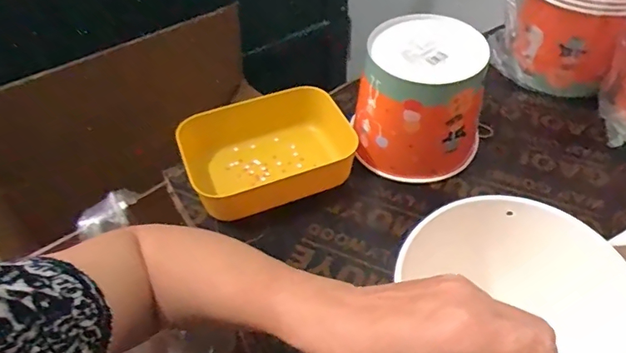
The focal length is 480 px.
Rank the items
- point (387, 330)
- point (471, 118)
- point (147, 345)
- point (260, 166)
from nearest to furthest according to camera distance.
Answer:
point (387, 330) → point (471, 118) → point (260, 166) → point (147, 345)

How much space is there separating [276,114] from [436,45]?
214mm

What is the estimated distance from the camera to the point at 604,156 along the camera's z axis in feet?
1.94

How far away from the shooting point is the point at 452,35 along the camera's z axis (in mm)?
537

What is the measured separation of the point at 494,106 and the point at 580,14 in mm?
149

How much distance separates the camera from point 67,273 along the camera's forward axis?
316 mm

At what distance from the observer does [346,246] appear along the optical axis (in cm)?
52.1

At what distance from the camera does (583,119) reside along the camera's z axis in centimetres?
63.9

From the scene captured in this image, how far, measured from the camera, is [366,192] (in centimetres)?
55.5

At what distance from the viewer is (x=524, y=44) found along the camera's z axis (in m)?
0.67

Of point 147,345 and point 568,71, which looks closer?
point 568,71

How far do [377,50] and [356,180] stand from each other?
151mm

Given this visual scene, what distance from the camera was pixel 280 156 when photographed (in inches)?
24.27

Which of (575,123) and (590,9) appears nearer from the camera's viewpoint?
(590,9)

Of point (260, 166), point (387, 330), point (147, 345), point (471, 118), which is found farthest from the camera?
point (147, 345)

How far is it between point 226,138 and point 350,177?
0.17m

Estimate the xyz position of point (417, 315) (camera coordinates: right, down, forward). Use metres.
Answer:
(0.052, 0.070, 0.238)

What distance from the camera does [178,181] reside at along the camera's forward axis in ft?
1.96

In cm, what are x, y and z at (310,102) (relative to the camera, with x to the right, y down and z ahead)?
(-0.4, -9.5, 61.5)

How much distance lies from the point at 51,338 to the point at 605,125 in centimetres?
64.7

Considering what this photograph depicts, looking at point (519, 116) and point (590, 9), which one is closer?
point (590, 9)

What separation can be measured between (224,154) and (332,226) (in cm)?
17.9

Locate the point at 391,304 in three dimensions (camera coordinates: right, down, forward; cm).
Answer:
(4.2, 6.8, 25.5)
